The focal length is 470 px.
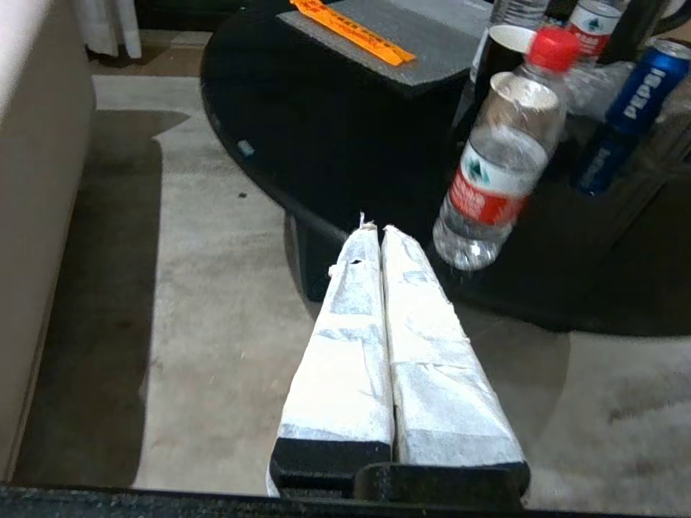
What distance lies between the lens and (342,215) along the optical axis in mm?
479

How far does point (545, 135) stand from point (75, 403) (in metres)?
0.768

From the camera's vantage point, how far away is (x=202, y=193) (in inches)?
43.65

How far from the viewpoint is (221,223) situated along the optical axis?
1.054 meters

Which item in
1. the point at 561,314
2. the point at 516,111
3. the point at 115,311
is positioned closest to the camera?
the point at 516,111

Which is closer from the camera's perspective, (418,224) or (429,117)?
(418,224)

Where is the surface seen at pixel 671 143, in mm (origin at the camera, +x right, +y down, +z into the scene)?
(478, -170, 695)

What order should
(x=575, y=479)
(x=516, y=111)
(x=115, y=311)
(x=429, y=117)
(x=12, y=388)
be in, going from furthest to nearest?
1. (x=115, y=311)
2. (x=575, y=479)
3. (x=429, y=117)
4. (x=12, y=388)
5. (x=516, y=111)

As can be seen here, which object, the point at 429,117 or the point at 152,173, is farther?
the point at 152,173

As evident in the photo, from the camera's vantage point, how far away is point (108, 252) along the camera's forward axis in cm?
94.8

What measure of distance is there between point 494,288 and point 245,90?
0.415 metres

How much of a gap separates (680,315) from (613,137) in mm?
328

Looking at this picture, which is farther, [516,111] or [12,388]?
[12,388]

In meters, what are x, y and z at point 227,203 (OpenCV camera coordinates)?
(-0.282, -0.129, 1.097)

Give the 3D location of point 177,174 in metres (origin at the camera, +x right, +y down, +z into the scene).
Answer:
(-0.418, -0.209, 1.145)

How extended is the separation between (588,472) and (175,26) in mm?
1799

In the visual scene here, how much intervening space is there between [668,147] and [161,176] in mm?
1023

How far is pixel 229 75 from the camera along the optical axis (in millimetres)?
645

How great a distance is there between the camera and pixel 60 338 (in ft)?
2.632

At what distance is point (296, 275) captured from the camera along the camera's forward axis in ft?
3.210

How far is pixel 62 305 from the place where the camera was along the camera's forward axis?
84.7cm

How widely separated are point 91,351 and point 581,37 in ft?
3.091

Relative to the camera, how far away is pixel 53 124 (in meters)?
0.720
